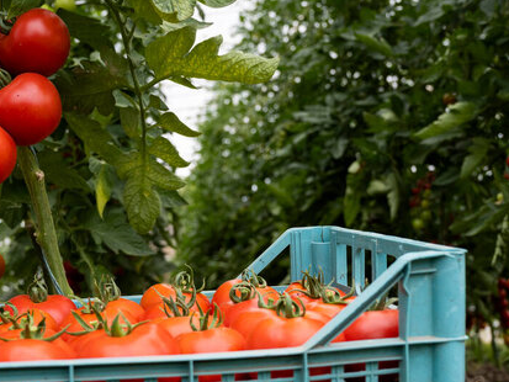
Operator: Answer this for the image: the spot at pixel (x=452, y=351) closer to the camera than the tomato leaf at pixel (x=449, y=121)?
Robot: yes
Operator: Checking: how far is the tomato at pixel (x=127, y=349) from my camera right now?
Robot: 95.7 cm
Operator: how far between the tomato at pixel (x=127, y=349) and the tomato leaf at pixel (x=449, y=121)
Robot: 92.4 cm
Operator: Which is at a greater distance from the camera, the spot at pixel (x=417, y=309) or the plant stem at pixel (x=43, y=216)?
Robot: the plant stem at pixel (x=43, y=216)
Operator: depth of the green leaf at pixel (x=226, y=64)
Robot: 104.8 cm
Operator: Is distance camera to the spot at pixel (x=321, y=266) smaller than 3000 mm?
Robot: yes
